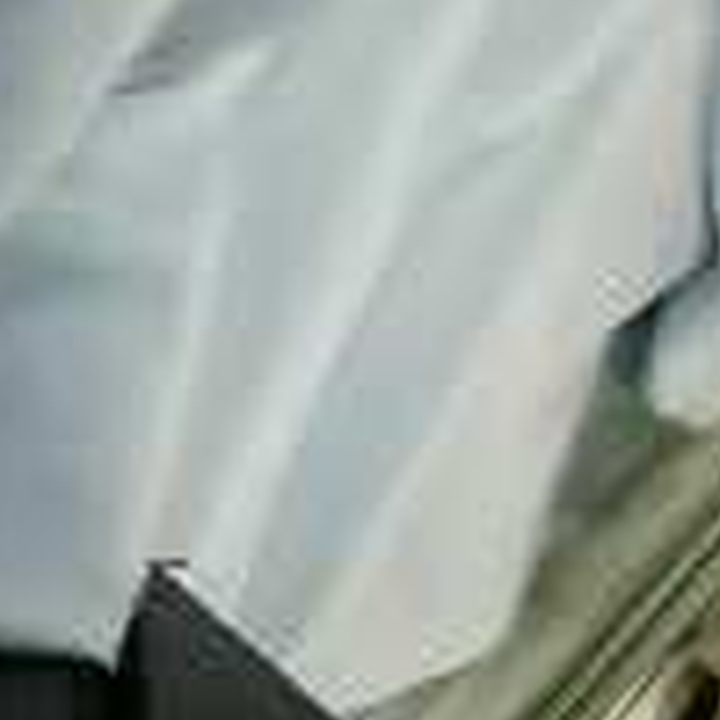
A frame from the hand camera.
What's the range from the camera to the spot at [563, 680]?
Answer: Estimated at 48.2 centimetres.
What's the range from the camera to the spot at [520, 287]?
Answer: Estimated at 32.1 centimetres.
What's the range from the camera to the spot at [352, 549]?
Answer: Estimated at 32.1 centimetres.
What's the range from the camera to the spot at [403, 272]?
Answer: Estimated at 29.3 centimetres.
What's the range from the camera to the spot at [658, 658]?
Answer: Estimated at 51.1 centimetres.
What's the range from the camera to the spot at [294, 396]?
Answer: Estimated at 26.6 centimetres.
